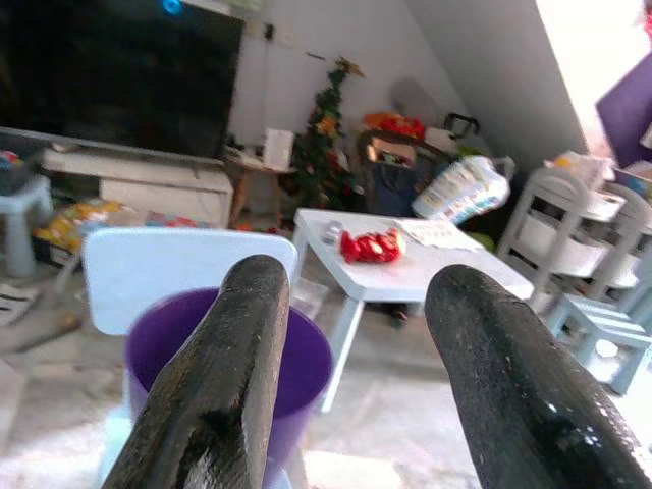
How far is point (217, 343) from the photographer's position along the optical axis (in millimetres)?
63

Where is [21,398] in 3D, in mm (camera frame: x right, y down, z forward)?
(-814, 415, 1089)

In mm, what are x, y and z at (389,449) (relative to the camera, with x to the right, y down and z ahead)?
(175, 617, 1222)

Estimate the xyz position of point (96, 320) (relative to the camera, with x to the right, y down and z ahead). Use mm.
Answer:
(-424, 143, 746)

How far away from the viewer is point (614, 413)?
0.081 metres

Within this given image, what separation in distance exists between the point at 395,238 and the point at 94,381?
0.972 metres

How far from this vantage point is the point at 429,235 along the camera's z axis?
5.188ft

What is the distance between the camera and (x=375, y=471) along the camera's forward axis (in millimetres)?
1146

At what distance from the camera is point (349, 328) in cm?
117.1

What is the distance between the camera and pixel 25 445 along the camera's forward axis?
98.8 centimetres

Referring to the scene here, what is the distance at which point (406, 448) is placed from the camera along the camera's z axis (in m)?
1.241

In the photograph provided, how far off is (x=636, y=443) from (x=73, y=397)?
1.354 meters

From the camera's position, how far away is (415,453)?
1.233 m

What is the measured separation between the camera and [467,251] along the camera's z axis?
154.7 cm
